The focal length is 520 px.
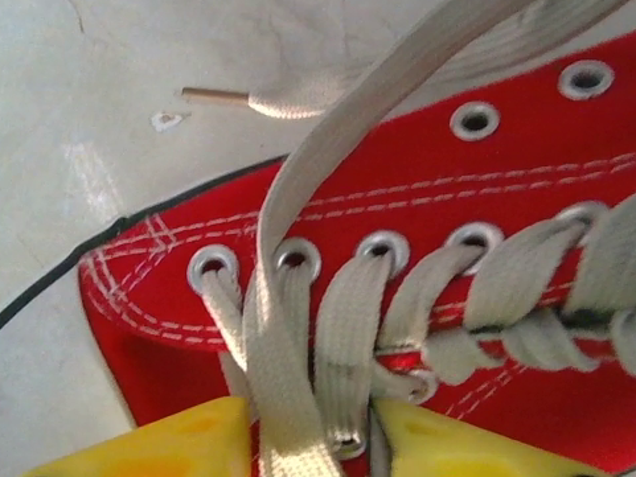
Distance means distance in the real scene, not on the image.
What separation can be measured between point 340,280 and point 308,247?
10mm

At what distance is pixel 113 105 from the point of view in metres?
0.14

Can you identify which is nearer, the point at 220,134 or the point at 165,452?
the point at 165,452

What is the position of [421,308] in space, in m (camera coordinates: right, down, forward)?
(0.015, 0.010, 0.078)

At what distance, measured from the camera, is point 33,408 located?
96 millimetres

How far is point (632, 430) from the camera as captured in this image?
9.2 cm

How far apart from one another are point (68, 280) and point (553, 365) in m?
0.09

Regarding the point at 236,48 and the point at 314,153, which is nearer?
the point at 314,153

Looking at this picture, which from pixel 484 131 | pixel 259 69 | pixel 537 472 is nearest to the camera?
pixel 537 472

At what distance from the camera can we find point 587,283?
67 mm

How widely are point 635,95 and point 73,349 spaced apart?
10.6 centimetres

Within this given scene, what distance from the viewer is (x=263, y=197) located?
3.90 inches

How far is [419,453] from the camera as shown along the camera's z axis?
0.233 feet

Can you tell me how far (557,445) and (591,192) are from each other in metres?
0.05

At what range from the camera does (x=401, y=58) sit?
9.0cm

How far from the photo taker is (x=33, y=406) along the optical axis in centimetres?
9.6

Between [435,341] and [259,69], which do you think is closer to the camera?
[435,341]

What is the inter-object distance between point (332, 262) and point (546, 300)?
0.04 meters

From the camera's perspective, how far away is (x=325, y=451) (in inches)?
3.49

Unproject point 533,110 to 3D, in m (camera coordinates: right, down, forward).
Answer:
(0.037, -0.022, 0.090)

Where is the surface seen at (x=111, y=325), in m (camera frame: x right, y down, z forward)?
(-0.038, 0.016, 0.095)

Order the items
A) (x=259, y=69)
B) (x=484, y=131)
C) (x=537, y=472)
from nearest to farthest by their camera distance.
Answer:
1. (x=537, y=472)
2. (x=484, y=131)
3. (x=259, y=69)

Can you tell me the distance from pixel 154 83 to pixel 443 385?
0.11m
